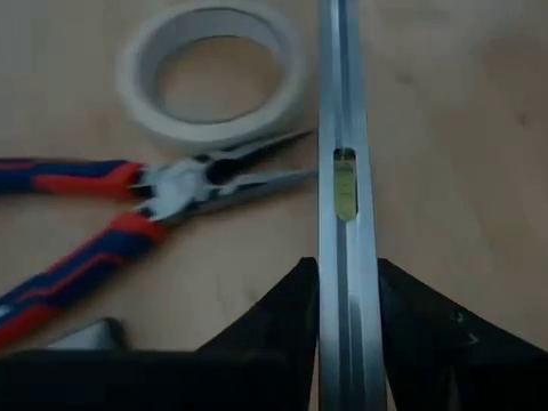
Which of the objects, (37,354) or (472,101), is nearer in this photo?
(37,354)

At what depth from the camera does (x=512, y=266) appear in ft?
0.537

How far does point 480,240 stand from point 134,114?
0.599ft

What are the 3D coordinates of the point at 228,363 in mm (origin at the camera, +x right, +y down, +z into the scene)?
(-4, 15, 35)

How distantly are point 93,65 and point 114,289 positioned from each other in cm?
14.0

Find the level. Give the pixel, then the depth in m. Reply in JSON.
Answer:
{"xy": [348, 194], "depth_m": 0.101}

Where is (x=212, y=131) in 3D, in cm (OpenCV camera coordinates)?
(-3.0, -3.6, 18.5)

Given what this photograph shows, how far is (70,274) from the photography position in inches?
6.51

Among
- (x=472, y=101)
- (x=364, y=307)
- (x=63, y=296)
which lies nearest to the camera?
(x=364, y=307)

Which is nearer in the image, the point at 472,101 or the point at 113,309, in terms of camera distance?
the point at 113,309

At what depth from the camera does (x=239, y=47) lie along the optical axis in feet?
0.750

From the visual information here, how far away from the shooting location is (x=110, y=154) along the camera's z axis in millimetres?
203

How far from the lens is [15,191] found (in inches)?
7.62

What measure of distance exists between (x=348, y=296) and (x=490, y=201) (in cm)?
12.9

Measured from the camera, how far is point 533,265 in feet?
0.535

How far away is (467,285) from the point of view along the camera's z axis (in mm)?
161

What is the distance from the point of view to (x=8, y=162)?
0.192 meters

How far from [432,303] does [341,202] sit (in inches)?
1.48
